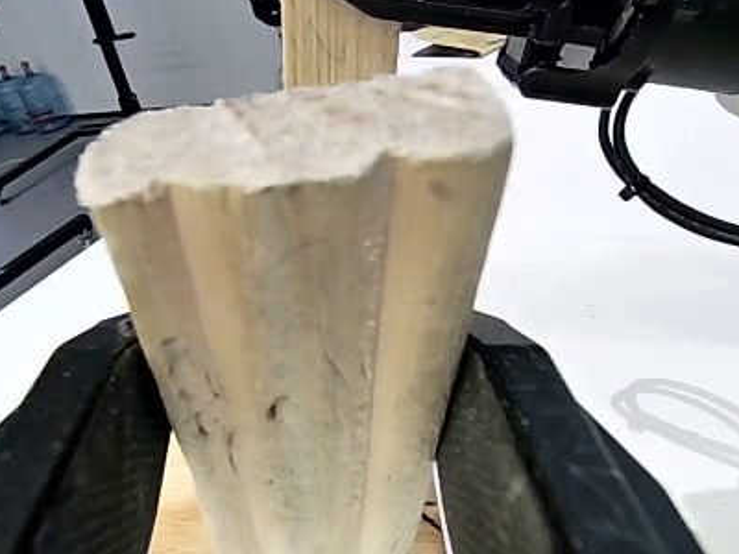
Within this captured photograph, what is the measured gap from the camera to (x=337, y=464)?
0.259ft

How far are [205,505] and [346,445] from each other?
31 mm

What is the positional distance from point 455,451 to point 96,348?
0.051m

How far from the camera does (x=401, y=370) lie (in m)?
0.071

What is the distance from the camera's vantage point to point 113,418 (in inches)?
2.58

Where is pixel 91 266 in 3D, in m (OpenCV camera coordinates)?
(-0.246, -0.009, 0.474)

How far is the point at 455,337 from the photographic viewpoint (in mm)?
72

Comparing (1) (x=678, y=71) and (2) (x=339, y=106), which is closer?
(2) (x=339, y=106)

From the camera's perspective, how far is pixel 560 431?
2.50 inches

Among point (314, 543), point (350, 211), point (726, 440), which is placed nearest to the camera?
point (350, 211)

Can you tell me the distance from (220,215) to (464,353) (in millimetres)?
40

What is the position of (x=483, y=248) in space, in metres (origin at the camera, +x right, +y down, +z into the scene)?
(0.013, -0.003, 0.066)

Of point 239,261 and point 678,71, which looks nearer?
point 239,261

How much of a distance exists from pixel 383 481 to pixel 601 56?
13.2 centimetres

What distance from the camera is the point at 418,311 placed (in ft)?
0.218

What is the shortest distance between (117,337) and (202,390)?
1.4cm

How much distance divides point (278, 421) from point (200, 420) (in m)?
0.011

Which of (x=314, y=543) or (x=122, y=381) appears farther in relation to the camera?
(x=314, y=543)

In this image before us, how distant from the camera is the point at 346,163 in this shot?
0.056 m

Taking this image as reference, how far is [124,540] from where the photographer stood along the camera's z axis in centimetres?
6.8

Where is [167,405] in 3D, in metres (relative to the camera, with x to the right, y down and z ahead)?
(-0.028, 0.018, 0.075)

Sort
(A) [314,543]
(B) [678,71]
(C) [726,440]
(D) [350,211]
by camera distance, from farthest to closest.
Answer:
1. (C) [726,440]
2. (B) [678,71]
3. (A) [314,543]
4. (D) [350,211]

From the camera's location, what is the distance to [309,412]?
0.234 feet
